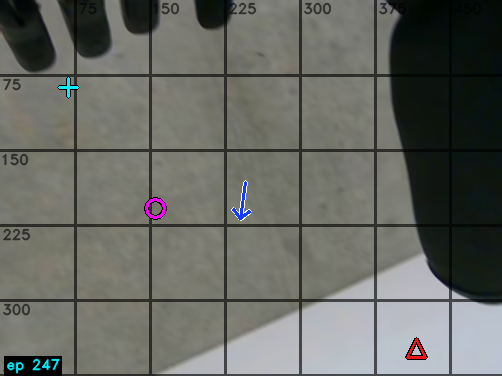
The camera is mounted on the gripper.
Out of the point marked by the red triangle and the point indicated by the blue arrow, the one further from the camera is the point indicated by the blue arrow.
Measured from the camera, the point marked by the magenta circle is 683 mm away.
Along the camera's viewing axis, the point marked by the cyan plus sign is 635 mm out.
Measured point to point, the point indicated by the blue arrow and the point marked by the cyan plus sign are 329 mm apart.
